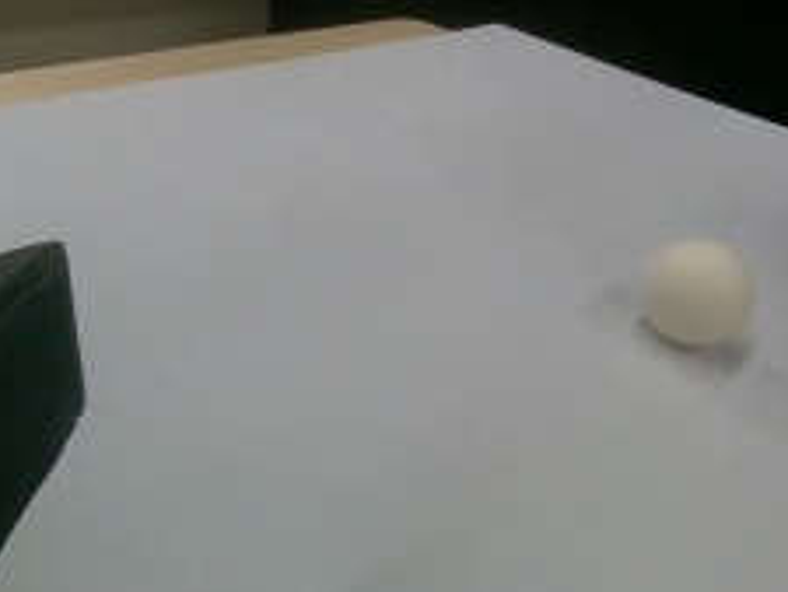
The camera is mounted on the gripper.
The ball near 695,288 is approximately 3.6cm in width.
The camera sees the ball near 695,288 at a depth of 27.1cm.
